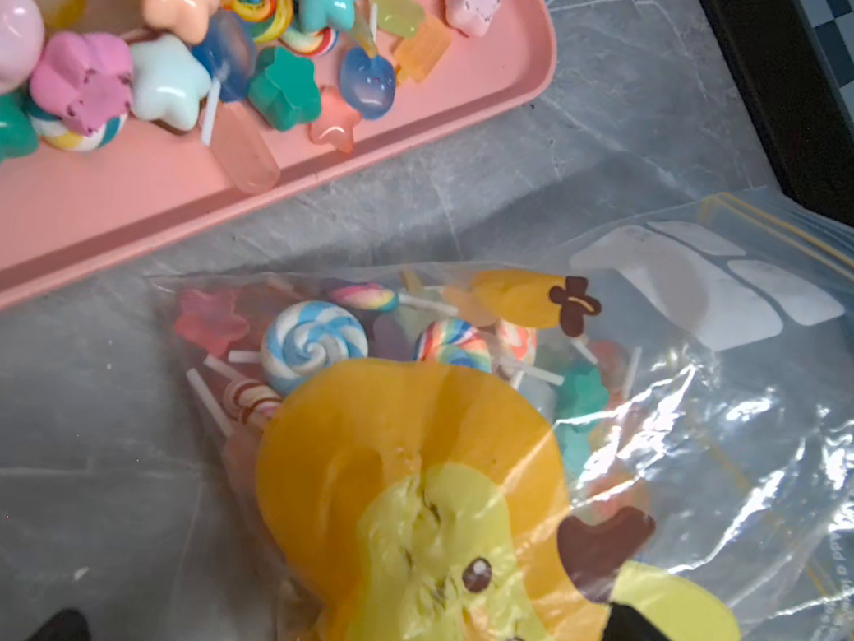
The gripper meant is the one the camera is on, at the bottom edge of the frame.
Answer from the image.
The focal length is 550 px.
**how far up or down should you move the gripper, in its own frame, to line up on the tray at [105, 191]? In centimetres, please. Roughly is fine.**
5 centimeters up

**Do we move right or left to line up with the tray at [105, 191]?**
Left

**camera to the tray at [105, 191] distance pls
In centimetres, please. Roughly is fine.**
About 15 centimeters

